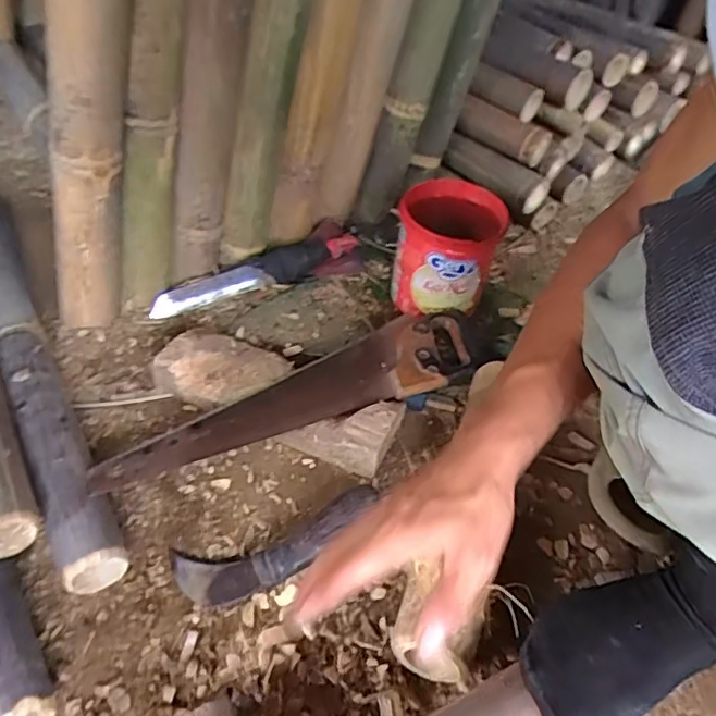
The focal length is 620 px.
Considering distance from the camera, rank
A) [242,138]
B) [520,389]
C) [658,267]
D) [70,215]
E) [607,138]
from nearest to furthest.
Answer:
1. [658,267]
2. [520,389]
3. [70,215]
4. [242,138]
5. [607,138]

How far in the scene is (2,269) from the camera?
814mm

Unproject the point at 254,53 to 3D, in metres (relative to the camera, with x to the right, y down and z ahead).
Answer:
(-0.125, -0.365, 0.741)

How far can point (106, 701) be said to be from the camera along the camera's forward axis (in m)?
0.535

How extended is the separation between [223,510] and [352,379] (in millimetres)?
215

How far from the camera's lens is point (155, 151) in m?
0.722

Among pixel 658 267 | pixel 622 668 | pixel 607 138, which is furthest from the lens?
pixel 607 138

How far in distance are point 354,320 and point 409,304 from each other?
8.3 centimetres

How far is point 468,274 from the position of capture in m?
0.822

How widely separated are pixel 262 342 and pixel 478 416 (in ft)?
1.582

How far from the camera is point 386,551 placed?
36.7 centimetres

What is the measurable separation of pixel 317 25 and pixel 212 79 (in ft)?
0.491

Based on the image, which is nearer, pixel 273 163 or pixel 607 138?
pixel 273 163

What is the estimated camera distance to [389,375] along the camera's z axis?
75.9 cm

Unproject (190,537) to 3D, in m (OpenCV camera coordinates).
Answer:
(-0.175, 0.187, 0.646)

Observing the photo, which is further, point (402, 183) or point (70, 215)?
point (402, 183)

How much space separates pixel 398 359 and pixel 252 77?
39.2 centimetres

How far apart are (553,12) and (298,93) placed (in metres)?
0.807

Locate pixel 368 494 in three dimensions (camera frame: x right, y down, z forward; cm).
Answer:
(1.1, 14.3, 64.7)

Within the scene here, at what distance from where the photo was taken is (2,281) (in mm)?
814

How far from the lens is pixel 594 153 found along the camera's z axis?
1185 millimetres

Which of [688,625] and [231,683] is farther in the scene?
[231,683]

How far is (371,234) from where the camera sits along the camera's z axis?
1056 mm
